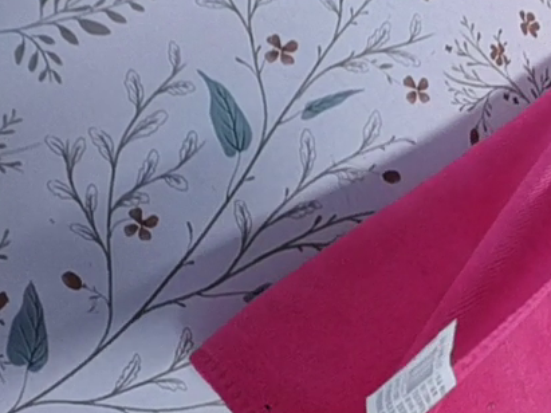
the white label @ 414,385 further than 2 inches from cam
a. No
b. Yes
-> b
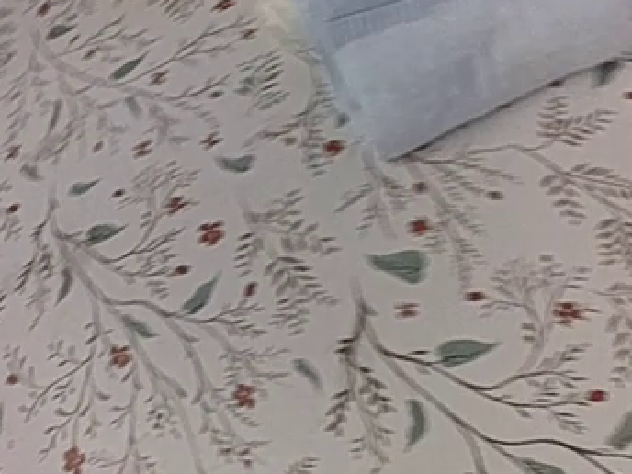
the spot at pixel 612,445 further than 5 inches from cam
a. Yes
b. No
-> a
